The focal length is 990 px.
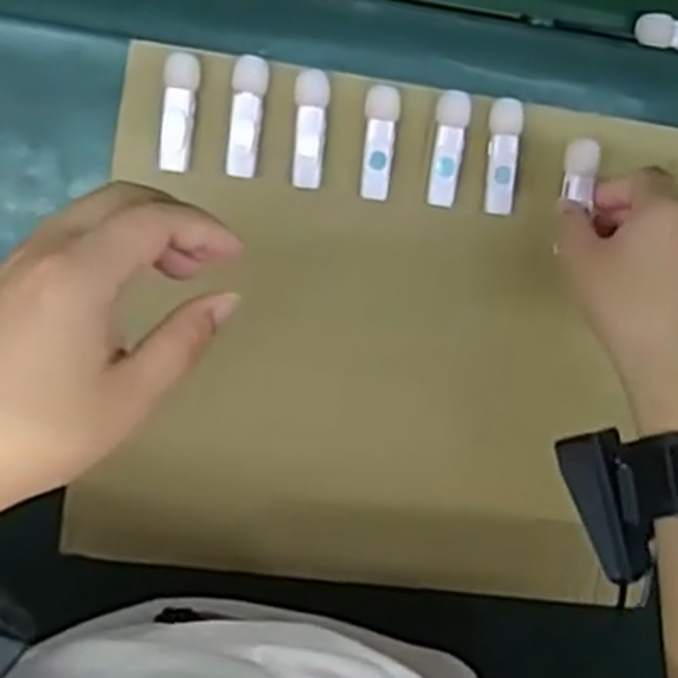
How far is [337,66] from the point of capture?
560 mm

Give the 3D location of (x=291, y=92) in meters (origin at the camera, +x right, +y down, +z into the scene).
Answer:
(-0.026, -0.136, 0.545)

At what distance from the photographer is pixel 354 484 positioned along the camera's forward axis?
23.78 inches

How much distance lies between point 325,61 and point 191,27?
0.079 m

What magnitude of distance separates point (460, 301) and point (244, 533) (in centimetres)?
18.8

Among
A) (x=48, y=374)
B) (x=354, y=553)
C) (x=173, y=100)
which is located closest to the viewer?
(x=48, y=374)

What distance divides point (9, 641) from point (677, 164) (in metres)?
0.418

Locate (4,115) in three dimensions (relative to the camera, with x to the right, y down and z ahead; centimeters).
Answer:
(-18.4, -12.4, 56.7)

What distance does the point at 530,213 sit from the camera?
0.557 metres

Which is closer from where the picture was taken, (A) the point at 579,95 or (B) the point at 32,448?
(B) the point at 32,448

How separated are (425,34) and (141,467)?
0.979 feet

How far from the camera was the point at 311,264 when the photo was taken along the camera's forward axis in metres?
0.578

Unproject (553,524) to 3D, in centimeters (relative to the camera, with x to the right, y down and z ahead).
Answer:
(12.7, 10.9, 58.4)

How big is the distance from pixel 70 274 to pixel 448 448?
314 millimetres

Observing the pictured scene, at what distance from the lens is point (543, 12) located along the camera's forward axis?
1.905 feet

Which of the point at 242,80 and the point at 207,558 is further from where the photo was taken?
the point at 207,558

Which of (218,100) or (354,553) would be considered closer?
(218,100)

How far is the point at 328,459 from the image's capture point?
603mm

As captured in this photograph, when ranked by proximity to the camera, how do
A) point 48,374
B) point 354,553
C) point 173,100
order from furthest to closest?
point 354,553 > point 173,100 > point 48,374

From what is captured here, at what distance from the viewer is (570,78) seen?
1.839 feet

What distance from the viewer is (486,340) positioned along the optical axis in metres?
0.582

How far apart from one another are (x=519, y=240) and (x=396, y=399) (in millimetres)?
120

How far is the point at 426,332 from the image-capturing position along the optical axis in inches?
23.03
